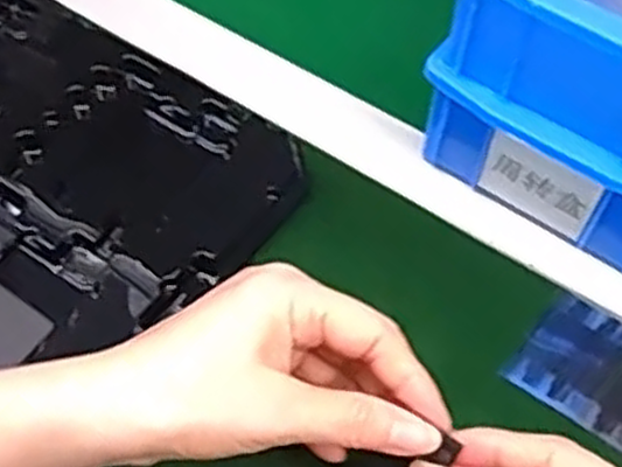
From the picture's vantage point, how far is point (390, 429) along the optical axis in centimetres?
31.4

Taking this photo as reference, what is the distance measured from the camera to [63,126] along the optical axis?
1.503 feet

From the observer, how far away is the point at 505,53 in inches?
15.31

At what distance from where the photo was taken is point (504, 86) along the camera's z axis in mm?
400

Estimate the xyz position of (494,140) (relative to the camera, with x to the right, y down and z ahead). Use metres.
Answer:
(0.082, -0.041, 0.428)

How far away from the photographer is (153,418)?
28.9 cm

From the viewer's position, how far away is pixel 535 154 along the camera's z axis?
0.419m

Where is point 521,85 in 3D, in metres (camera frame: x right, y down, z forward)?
(0.086, -0.060, 0.395)

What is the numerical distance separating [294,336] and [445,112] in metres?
0.163

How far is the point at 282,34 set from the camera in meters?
0.808

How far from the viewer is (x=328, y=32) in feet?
2.649

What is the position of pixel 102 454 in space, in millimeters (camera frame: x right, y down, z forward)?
(-70, 74, 294)

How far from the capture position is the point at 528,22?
0.372 meters
